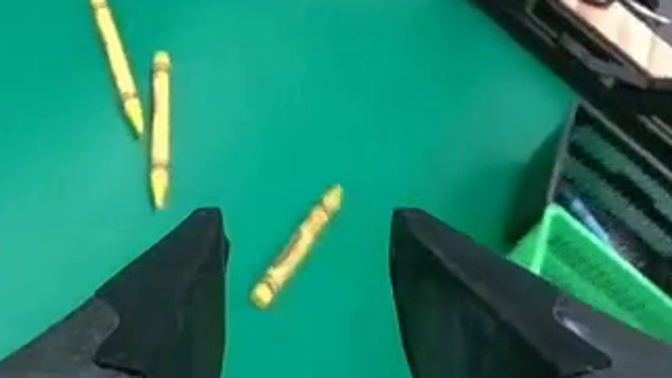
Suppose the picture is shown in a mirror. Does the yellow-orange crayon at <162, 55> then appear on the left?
No
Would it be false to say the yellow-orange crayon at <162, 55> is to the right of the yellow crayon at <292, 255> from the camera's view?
Yes
